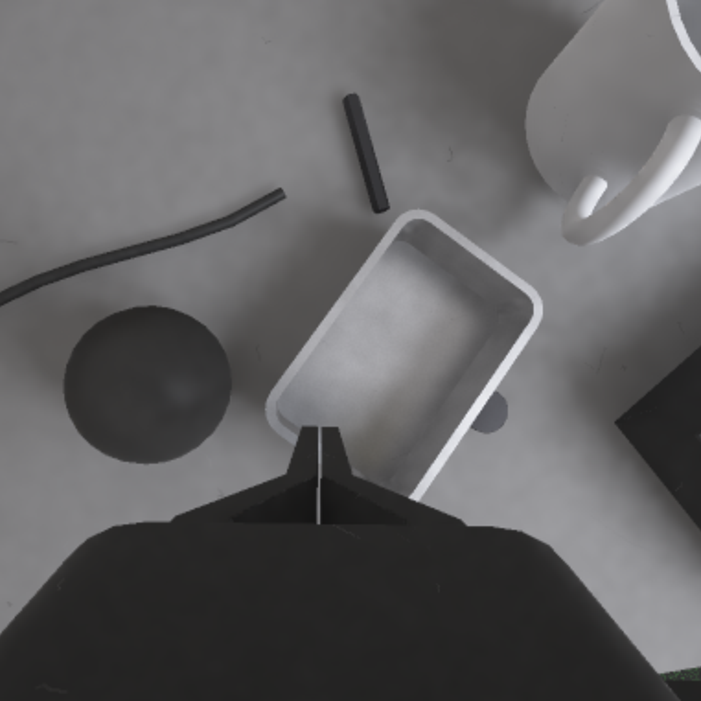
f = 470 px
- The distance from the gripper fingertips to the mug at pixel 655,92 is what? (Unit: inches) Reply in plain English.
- Measured from the fingertips, the mug at pixel 655,92 is 6.2 in away.
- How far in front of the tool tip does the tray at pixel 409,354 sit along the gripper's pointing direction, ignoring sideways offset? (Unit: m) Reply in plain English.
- To be level with the tray at pixel 409,354, the gripper must still advance 0.083 m.
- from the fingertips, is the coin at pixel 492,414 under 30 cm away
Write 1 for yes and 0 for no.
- 1
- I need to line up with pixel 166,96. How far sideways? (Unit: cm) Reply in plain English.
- Centering the tool tip on pixel 166,96 calls for a sideways translation of 6.7 cm left.
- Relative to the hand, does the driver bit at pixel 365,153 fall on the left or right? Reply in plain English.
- For alignment with the driver bit at pixel 365,153, the direction of travel is right.
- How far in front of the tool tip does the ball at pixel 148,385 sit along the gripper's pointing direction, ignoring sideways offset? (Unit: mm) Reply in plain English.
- Counting only the direction the gripper points, the ball at pixel 148,385 is ahead of the jaw tips by 22 mm.
